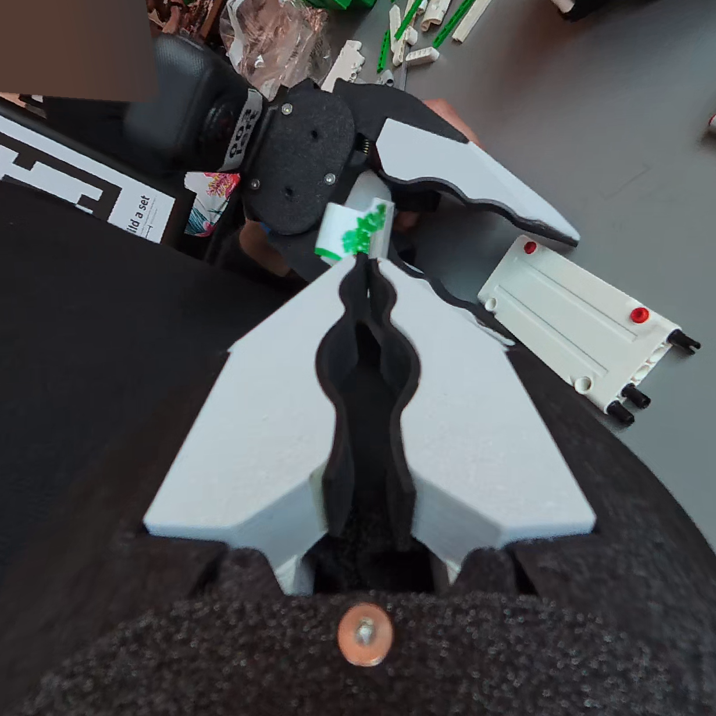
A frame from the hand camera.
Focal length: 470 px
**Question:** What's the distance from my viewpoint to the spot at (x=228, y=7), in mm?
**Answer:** 569 mm

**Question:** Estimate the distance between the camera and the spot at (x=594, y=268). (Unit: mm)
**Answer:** 194 mm

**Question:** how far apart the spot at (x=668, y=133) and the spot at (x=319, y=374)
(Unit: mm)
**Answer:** 187 mm

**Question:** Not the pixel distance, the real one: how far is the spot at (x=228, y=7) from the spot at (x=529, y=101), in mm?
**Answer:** 517 mm

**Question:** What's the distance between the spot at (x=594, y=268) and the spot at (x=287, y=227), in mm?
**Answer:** 144 mm

